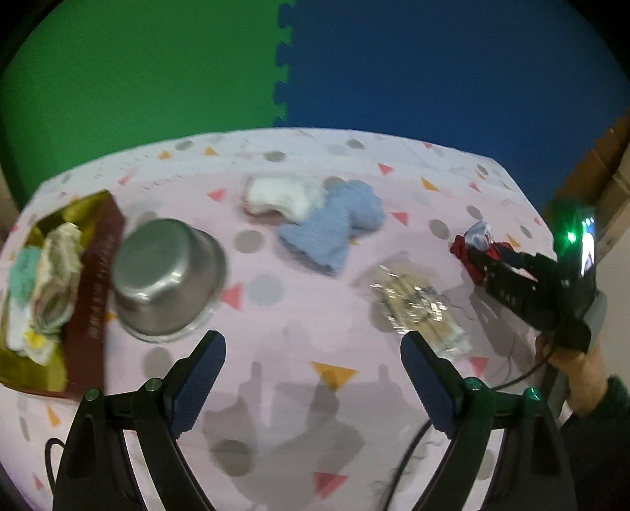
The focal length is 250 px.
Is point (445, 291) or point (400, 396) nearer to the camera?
point (400, 396)

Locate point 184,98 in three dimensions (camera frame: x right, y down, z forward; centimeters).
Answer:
(-22.3, -27.5, 31.4)

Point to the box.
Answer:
[92, 291]

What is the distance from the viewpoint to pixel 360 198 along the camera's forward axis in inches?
9.18

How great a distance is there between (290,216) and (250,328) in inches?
4.17

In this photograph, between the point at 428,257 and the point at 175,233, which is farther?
the point at 428,257

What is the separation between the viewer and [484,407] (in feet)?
0.171

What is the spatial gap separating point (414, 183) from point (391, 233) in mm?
127

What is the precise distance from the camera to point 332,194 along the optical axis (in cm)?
23.5

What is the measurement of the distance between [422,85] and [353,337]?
0.451 metres

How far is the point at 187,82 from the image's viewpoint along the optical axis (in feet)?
0.965

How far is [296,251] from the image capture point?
0.782ft

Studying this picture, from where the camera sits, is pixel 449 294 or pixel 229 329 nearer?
pixel 229 329

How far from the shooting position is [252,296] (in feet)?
0.674

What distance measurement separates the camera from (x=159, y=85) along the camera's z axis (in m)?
0.279

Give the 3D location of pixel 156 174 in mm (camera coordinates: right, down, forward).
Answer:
(-237, -125, 298)

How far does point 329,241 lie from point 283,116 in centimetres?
30.9

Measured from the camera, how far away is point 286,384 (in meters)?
0.164
